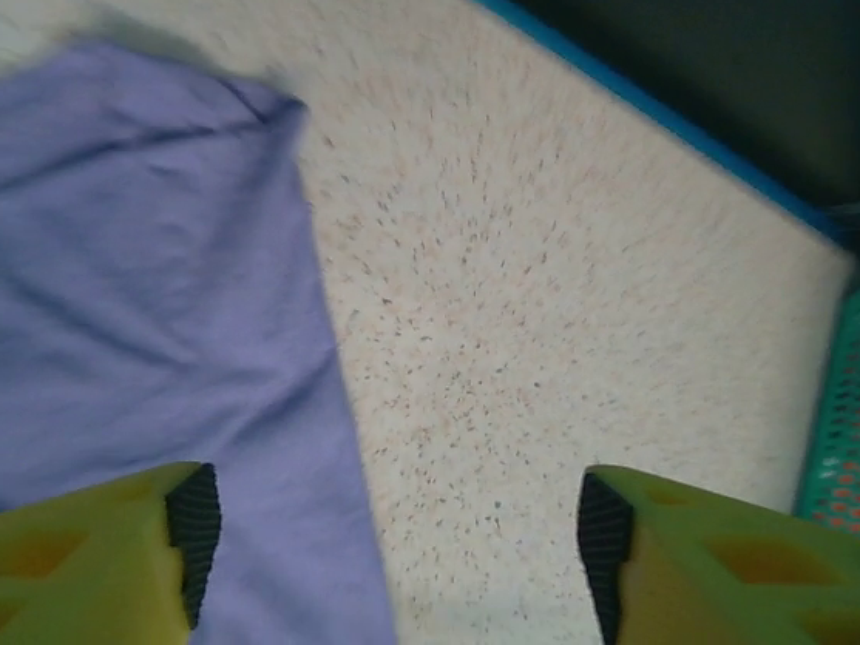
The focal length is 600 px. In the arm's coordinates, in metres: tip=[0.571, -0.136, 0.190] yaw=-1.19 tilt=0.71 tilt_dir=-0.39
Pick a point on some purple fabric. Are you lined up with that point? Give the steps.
Purple fabric: pixel (110, 314)
Spot straight below the gripper: (175, 360)
Offset right in the picture ≈ -0.025 m
Offset up in the picture ≈ 0.020 m
Picture right, in the arm's axes = (cos(yaw), sin(yaw)) = (cos(-1.19), sin(-1.19)) = (0.372, -0.928)
Picture up, in the arm's axes = (-sin(yaw), cos(yaw)) = (0.928, 0.372)
Move = offset right × picture right + offset up × picture up = -0.025 × (0.372, -0.928) + 0.020 × (0.928, 0.372) = (0.009, 0.031) m
Target = tip + move = (0.571, -0.136) + (0.009, 0.031) = (0.580, -0.105) m
Distance to move = √(0.009² + 0.031²) = 0.032 m
Lined up (within 0.02 m)? 0.032 ≥ 0.02, so no
